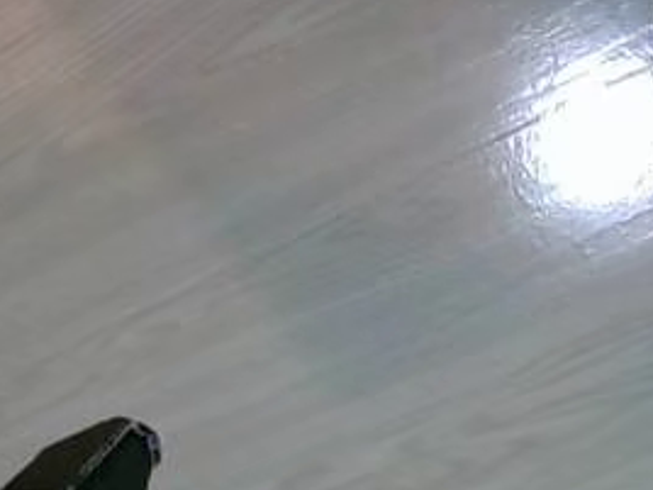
The distance from the camera to point (276, 483) is 69.8 cm.
distance from point (59, 461) to point (525, 393) is roughly 58.1 cm
The segment joining point (276, 483) and point (62, 191) has a length of 24.7 cm.
